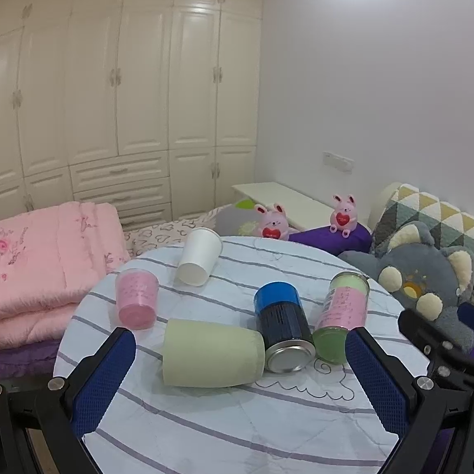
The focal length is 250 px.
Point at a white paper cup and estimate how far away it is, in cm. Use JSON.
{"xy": [200, 262], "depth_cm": 40.2}
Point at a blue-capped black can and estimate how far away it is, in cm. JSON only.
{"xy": [282, 328], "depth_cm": 27.2}
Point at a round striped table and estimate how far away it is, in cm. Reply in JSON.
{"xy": [228, 430], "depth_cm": 21.4}
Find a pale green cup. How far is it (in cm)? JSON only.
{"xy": [212, 359], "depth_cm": 23.6}
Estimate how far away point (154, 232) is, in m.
1.519
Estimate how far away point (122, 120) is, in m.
1.506
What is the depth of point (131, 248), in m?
1.355
